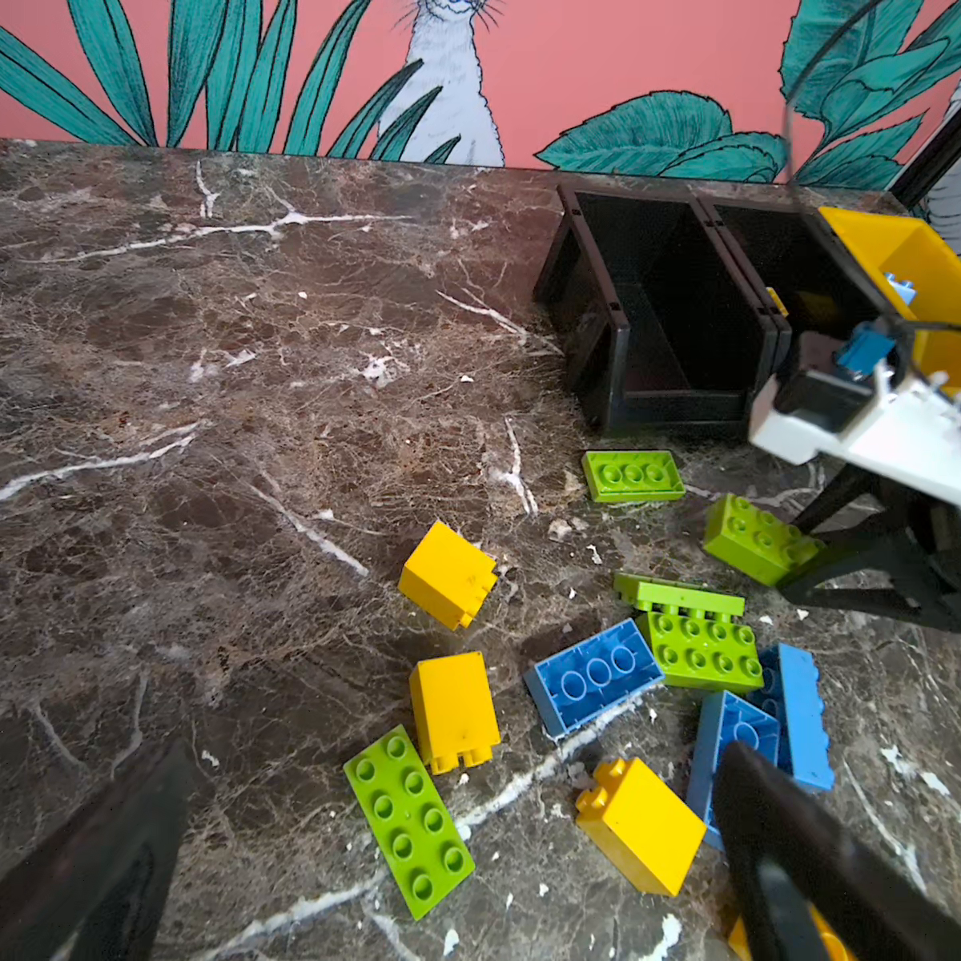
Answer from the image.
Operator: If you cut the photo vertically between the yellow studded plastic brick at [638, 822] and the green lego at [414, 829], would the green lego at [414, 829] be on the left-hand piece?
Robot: yes
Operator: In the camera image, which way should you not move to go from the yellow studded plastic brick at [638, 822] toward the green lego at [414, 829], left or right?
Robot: right
